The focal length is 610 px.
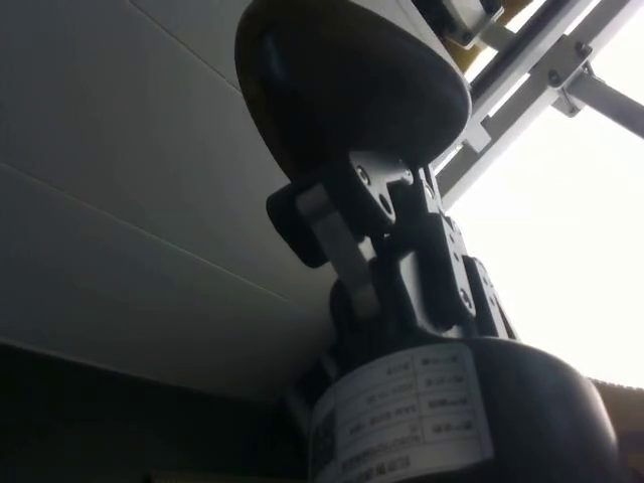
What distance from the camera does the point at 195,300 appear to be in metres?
1.637

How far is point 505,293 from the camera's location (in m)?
1.655

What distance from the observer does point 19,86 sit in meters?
1.160

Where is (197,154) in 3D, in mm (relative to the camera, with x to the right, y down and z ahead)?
(-291, -226, 1415)

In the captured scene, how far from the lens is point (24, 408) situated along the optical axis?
134.5cm

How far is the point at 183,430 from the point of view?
1642 mm

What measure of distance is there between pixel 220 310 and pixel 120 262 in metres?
0.338

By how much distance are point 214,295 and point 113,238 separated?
0.339m

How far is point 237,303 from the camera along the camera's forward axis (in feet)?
5.631

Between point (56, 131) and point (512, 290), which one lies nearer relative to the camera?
point (56, 131)

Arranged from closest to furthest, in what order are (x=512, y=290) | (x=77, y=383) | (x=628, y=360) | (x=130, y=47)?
(x=130, y=47)
(x=628, y=360)
(x=77, y=383)
(x=512, y=290)

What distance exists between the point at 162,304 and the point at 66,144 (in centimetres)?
49.6

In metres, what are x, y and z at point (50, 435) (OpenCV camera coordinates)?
(-0.592, 0.397, 1.339)

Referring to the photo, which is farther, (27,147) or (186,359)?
(186,359)

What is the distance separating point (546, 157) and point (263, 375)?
105.3 cm

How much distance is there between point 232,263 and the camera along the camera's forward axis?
1.633m

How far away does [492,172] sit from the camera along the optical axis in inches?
68.88

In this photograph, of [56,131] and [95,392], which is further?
[95,392]

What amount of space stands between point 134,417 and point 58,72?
2.759ft

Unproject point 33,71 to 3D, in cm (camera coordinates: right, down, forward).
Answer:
(-54.5, -33.9, 116.0)

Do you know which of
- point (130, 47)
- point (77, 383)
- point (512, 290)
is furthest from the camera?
point (512, 290)

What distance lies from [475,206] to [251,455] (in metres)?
0.966

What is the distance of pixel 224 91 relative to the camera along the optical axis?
1.366 meters
